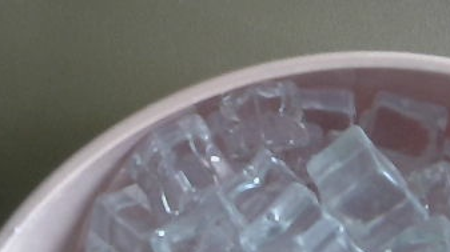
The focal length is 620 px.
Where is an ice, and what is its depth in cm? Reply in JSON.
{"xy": [362, 188], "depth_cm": 17.0}
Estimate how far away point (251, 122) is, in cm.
18.2
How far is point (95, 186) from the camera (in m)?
0.18
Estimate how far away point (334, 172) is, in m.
0.17
